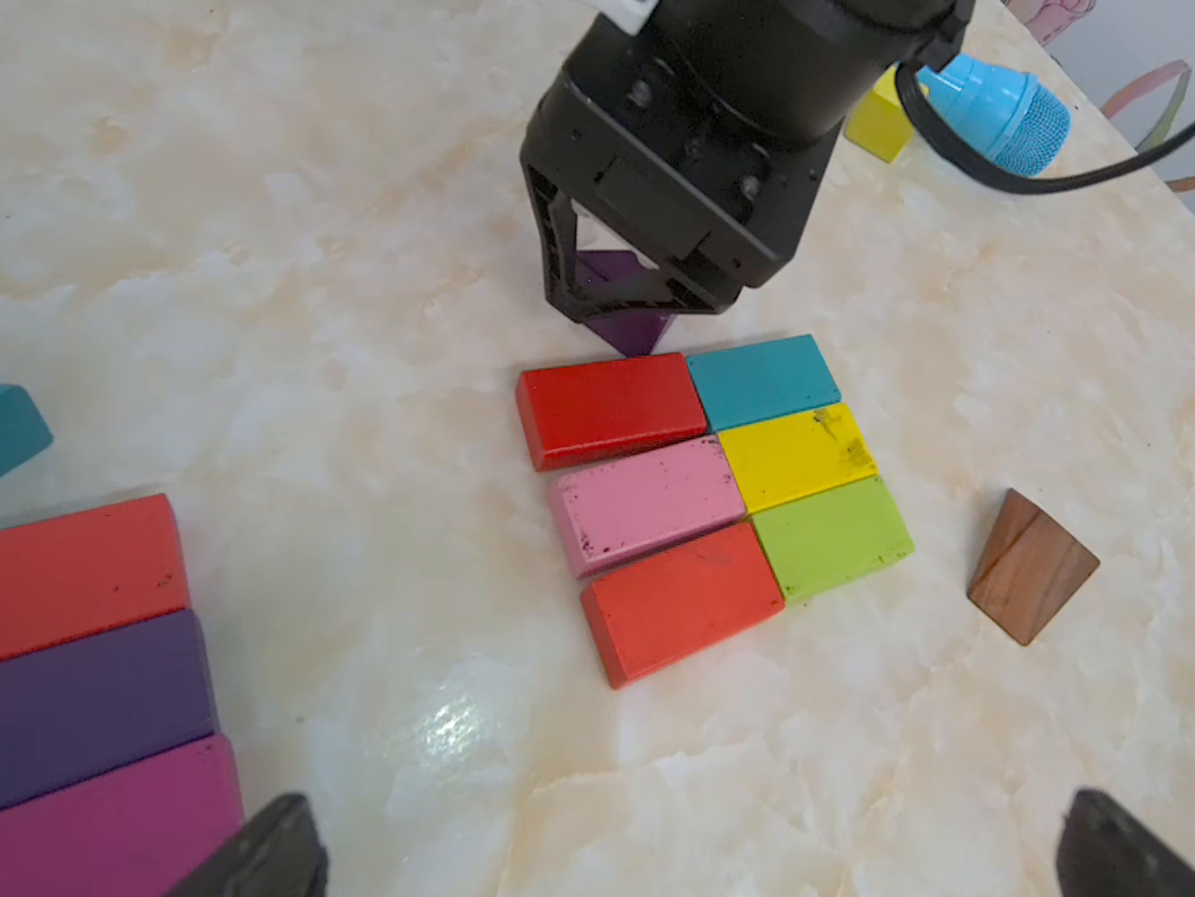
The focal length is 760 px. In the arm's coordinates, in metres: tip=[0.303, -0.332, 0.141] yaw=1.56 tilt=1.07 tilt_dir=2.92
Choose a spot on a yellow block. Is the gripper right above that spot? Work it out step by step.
Yellow block: pixel (791, 457)
Spot straight below the gripper: (514, 881)
Gap right in the picture ≈ 0.081 m
Gap up in the picture ≈ 0.124 m
Picture right, in the arm's axes = (cos(yaw), sin(yaw)) = (cos(1.56), sin(1.56)) = (0.011, 1.000)
Picture up, in the arm's axes = (-sin(yaw), cos(yaw)) = (-1.000, 0.011)
Move = gap right × picture right + gap up × picture up = 0.081 × (0.011, 1.000) + 0.124 × (-1.000, 0.011) = (-0.123, 0.082) m
Goal = tip + move = (0.303, -0.332) + (-0.123, 0.082) = (0.180, -0.250) m
Distance to move = √((-0.123)² + 0.082²) = 0.148 m
Lined up (within 0.02 m)? 0.148 ≥ 0.02, so no
